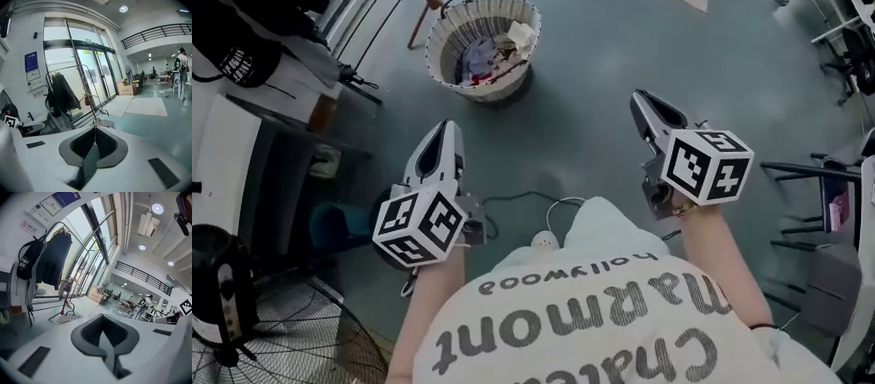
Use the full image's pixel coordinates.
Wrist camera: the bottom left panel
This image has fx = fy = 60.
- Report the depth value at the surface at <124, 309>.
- 4.00 metres.
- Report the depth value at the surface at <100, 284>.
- 3.87 metres.
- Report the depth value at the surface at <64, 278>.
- 1.51 metres.
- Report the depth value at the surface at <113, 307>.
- 3.35 metres.
